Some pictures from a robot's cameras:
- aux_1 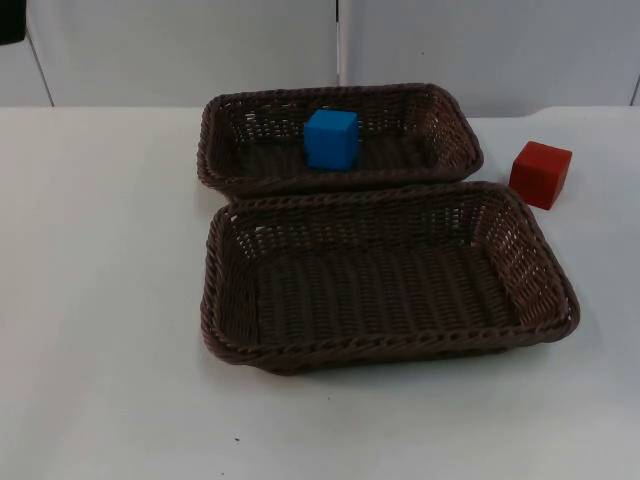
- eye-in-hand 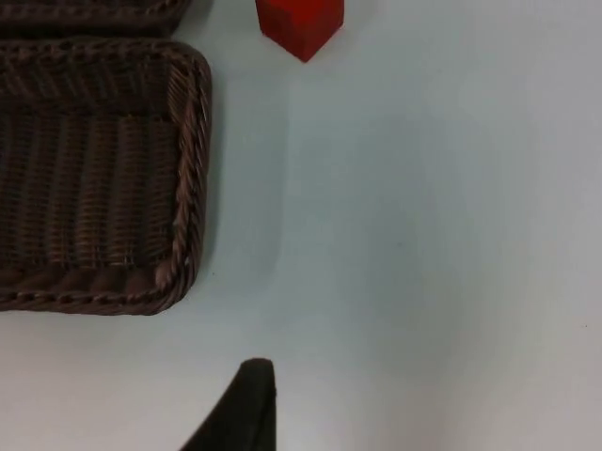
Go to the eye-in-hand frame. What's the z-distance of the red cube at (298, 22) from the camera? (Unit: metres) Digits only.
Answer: 0.424
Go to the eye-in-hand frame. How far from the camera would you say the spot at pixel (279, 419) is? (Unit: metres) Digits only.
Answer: 0.388
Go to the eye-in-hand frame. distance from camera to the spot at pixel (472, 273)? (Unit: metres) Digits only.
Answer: 0.411
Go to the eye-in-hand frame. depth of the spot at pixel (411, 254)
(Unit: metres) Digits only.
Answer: 0.417
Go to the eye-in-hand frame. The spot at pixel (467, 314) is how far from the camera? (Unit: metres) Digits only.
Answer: 0.403
